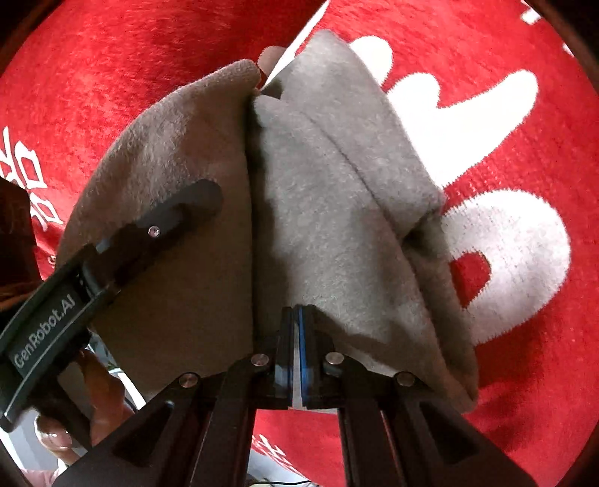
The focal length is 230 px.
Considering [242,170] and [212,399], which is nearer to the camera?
[212,399]

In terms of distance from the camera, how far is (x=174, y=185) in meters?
0.119

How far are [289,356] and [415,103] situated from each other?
15.1cm

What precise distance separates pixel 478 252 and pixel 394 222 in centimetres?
4.9

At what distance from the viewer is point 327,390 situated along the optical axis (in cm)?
7.1

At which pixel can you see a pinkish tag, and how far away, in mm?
(271, 58), 192 mm

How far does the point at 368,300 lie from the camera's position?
10.8 centimetres

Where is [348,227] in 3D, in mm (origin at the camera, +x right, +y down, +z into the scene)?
(27, -13, 115)

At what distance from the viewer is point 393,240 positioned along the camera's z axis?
0.107 m

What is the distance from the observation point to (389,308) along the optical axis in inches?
4.03

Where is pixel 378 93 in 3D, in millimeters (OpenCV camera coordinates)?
(54, -105, 117)

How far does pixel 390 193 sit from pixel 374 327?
70mm

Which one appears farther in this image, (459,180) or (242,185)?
(242,185)

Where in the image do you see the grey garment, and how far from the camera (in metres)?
(337, 209), 0.120 metres

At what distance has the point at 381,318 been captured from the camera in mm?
104

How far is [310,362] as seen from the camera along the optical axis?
82mm

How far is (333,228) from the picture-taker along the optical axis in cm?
12.0

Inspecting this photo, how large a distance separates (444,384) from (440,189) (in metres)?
0.098
